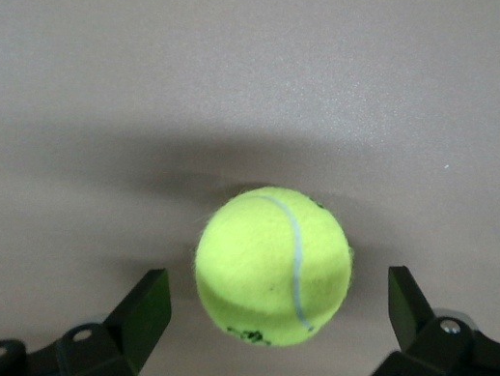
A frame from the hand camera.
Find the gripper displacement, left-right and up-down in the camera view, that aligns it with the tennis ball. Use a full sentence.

The lateral and vertical move bringing the gripper in line with the tennis ball is 0.0 centimetres to the left and 2.0 centimetres up.

